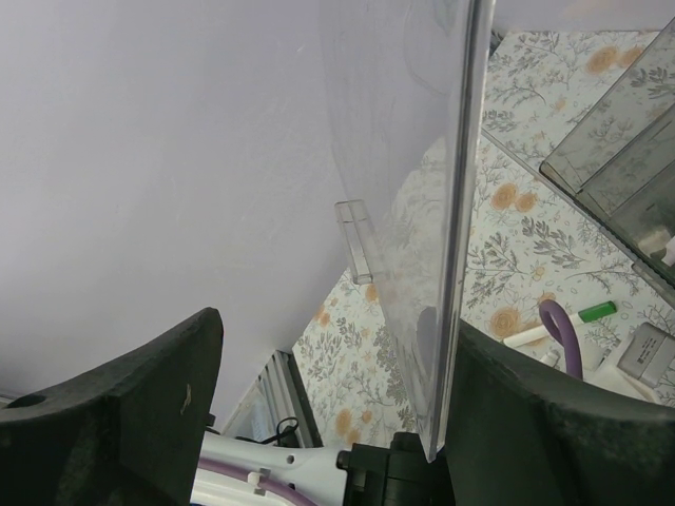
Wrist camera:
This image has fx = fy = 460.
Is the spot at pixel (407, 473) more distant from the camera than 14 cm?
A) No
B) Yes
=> B)
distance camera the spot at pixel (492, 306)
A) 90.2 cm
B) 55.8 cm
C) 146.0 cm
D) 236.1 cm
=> B)
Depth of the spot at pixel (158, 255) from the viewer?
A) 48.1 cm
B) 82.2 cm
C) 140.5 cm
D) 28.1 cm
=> B)
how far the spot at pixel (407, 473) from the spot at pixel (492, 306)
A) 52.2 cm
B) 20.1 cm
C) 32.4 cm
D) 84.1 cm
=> C)
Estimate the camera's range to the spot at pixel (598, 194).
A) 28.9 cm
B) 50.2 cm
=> B)
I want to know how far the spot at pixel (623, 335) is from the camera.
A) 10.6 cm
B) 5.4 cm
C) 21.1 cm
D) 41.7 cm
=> D)
